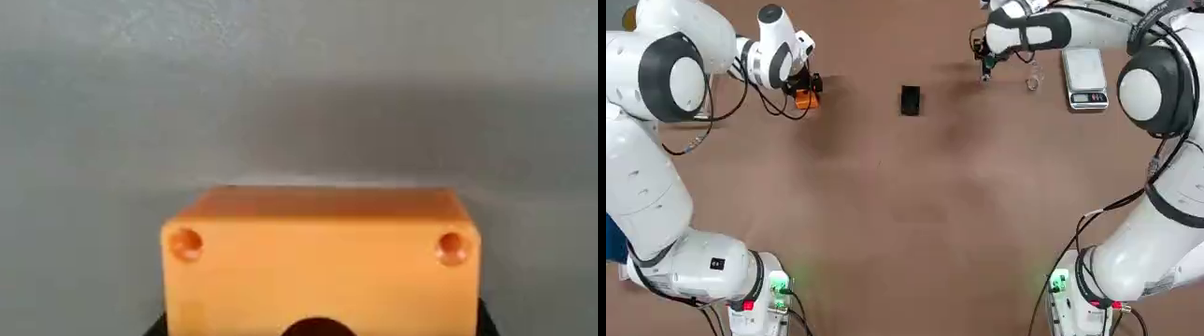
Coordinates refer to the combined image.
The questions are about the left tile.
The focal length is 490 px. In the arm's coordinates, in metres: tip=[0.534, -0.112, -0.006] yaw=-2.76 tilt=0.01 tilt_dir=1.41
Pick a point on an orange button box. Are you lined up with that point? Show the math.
Orange button box: at (380, 281)
Spot straight below the gripper: (332, 309)
Offset right in the picture ≈ 0.014 m
Offset up in the picture ≈ 0.027 m
Picture right, in the arm's axes = (cos(yaw), sin(yaw)) = (cos(-2.76), sin(-2.76)) = (-0.928, -0.372)
Picture up, in the arm's axes = (-sin(yaw), cos(yaw)) = (0.372, -0.928)
Move = offset right × picture right + offset up × picture up = 0.014 × (-0.928, -0.372) + 0.027 × (0.372, -0.928) = (-0.003, -0.030) m
Goal = tip + move = (0.534, -0.112) + (-0.003, -0.030) = (0.531, -0.142) m
Length of the move = √((-0.003)² + (-0.030)²) = 0.030 m
Lined up (within 0.02 m)? 0.030 ≥ 0.02, so no
